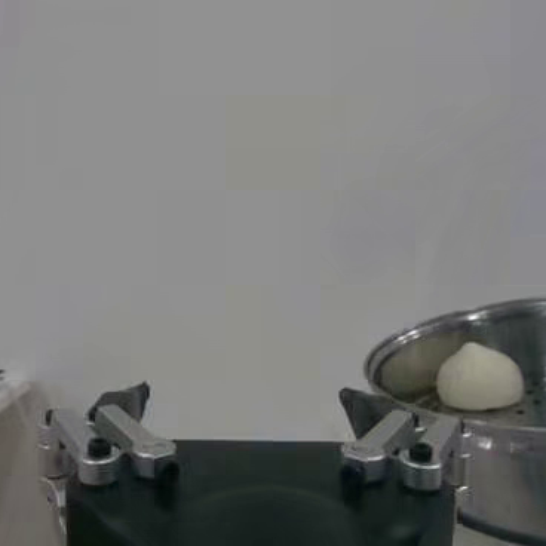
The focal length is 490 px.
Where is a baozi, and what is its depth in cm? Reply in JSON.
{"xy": [477, 376], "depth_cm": 44.9}
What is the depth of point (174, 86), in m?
0.681
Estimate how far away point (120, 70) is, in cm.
68.5
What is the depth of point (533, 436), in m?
0.267
